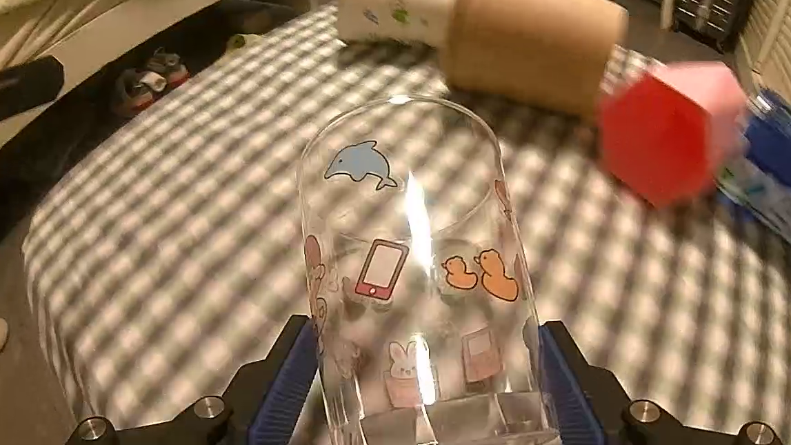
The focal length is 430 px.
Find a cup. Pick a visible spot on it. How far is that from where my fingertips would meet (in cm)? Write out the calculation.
Where the fingertips would meet: pixel (430, 332), depth ~ 12.9 cm
Cup: pixel (425, 319), depth ~ 9.5 cm
Ahead = object depth - fingertip depth = 9.5 - 12.9 = -3.4 cm
Right of the fingertips ~ -0.1 cm
Down from the fingertips ~ -1.3 cm
Total distance = sqrt(ahead**2 + right**2 + down**2) = sqrt((-3.4)**2 + (-0.1)**2 + (-1.3)**2) = 3.6 cm
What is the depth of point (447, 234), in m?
0.103
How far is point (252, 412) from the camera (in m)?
0.073
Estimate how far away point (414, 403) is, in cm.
8.7
